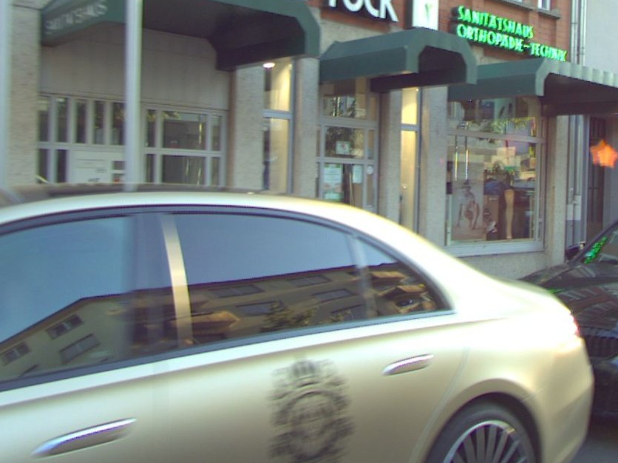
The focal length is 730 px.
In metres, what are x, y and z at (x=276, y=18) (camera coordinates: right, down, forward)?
(-0.29, -1.82, 6.39)

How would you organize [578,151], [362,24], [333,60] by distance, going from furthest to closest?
1. [578,151]
2. [362,24]
3. [333,60]

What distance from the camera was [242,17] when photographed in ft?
22.8

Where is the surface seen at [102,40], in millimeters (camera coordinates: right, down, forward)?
(-1868, -1667, 6524)

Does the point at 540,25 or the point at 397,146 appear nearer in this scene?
the point at 397,146

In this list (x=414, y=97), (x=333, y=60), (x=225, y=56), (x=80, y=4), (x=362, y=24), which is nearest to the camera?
(x=80, y=4)

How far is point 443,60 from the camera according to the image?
26.1 ft

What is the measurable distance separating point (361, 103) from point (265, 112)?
6.77 feet

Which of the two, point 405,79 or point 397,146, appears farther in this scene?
point 397,146

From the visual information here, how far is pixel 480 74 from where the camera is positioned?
7.76 m

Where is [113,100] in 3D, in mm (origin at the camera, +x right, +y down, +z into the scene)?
(-1808, -1172, 6694)

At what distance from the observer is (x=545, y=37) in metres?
11.0

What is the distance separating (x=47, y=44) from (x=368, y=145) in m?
3.98

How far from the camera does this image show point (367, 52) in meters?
7.48

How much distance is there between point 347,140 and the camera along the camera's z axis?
8651mm

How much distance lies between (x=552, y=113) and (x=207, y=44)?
20.5 feet

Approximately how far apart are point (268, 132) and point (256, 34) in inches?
70.0

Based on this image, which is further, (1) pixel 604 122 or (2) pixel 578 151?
(1) pixel 604 122

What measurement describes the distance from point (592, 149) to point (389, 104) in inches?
193

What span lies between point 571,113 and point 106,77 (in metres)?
7.65

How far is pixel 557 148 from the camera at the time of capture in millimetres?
11317

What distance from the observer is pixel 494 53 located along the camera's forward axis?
10.2 metres

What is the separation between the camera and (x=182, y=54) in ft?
23.2
